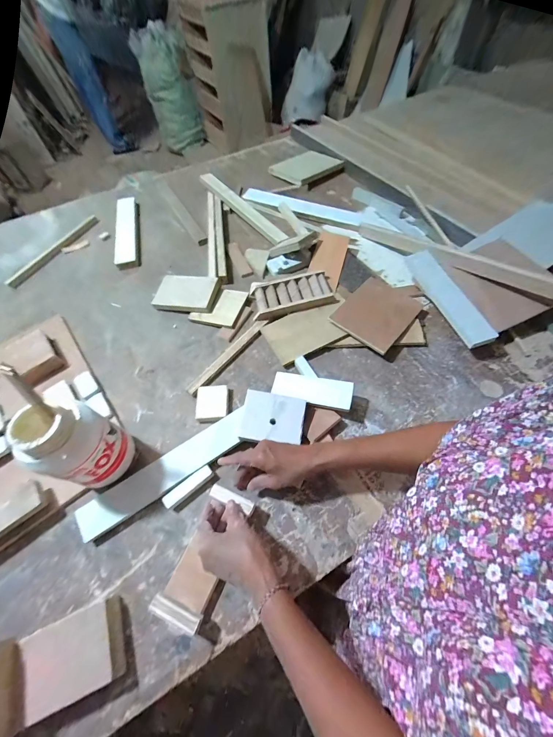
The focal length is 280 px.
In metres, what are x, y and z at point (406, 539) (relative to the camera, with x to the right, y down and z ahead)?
(0.127, 0.167, 0.279)

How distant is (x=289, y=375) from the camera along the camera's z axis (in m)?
0.526

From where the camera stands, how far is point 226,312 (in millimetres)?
631

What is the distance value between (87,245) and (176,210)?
29.1cm

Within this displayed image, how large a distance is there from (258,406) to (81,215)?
888 millimetres

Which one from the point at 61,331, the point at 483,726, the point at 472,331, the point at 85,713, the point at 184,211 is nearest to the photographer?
the point at 483,726

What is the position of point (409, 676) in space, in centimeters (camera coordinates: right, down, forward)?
(10.8, 25.0, 23.1)

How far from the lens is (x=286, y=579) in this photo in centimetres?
38.8

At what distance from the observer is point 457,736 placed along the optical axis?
0.172 m

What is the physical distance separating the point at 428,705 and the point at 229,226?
0.987 metres

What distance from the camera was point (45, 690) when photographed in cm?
31.7

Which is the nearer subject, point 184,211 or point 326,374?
point 326,374

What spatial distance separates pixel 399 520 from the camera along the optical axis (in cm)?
29.0

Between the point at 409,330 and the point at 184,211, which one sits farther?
the point at 184,211

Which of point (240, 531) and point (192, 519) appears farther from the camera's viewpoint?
point (192, 519)

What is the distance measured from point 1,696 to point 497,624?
0.487m

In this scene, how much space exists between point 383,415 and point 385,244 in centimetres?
49.0

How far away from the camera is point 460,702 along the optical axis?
177mm

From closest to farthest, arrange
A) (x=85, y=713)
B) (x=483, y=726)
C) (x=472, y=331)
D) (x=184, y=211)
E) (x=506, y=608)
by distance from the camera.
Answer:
1. (x=483, y=726)
2. (x=506, y=608)
3. (x=85, y=713)
4. (x=472, y=331)
5. (x=184, y=211)

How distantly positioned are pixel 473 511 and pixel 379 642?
0.506ft

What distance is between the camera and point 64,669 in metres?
0.328

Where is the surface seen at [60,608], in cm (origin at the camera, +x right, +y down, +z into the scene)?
(-28.9, 32.1, 38.2)

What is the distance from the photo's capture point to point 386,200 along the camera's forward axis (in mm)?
882
